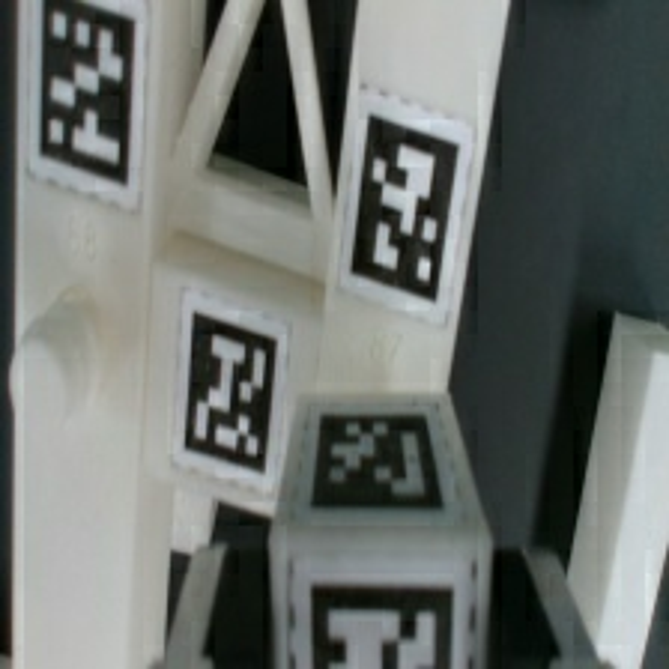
- Does the square tag @ x=407, y=192 stretch wider than 1 cm? Answer yes or no.
- yes
- Checking: how far is the square tag @ x=407, y=192 from my camera right now? No need to be exact.
- 10 cm, roughly.
